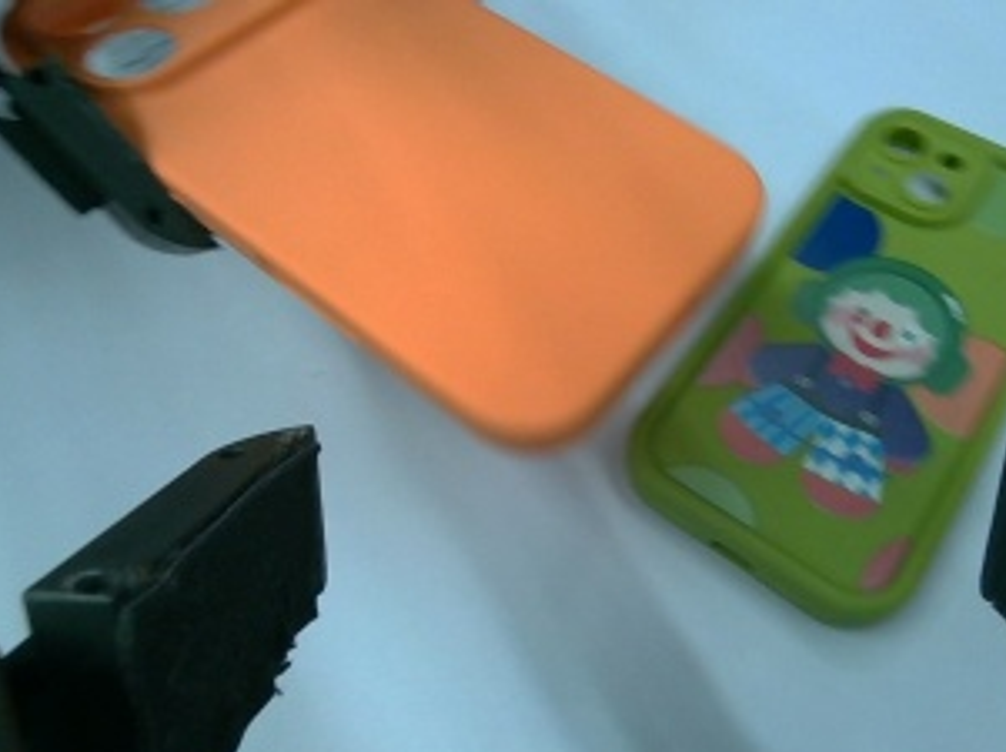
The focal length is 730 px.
object width the green clown phone case at (813, 432): 7.1 cm
the orange phone case at (499, 215) depth value: 13.0 cm
the green clown phone case at (813, 432) to the orange phone case at (499, 215) straight line: 9.7 cm
